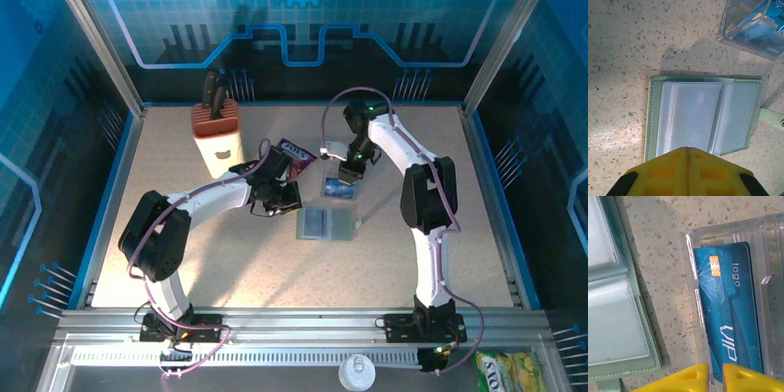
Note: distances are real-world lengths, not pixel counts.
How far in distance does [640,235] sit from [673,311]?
0.06 meters

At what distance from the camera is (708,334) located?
147 mm

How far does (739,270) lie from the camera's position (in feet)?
0.35

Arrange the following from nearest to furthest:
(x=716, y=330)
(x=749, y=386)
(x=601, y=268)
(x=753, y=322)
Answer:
1. (x=749, y=386)
2. (x=753, y=322)
3. (x=716, y=330)
4. (x=601, y=268)

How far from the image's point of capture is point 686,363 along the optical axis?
0.578 feet

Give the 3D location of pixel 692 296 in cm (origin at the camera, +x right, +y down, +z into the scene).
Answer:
(0.5, 0.2, 16.3)

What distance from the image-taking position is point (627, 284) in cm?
16.6

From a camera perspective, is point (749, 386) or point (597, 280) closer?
point (749, 386)

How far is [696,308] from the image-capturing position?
16.4 cm

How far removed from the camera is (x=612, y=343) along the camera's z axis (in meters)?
0.18

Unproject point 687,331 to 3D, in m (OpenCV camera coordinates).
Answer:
(0.001, 0.027, 0.170)

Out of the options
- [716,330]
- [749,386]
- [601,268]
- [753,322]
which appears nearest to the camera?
[749,386]

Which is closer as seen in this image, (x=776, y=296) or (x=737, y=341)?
(x=737, y=341)

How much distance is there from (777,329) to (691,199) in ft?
0.33

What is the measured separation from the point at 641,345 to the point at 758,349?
9.4cm

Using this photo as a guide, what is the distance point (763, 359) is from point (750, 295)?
0.03 meters

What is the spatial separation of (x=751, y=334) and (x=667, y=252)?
8.1cm

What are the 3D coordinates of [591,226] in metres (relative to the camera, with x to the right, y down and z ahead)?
(-0.061, -0.043, 0.157)

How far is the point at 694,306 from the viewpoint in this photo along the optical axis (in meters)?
0.16

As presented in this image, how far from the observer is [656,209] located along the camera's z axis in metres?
0.16

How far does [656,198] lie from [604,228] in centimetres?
3.8

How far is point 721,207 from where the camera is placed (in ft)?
0.47

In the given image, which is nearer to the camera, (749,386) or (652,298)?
(749,386)
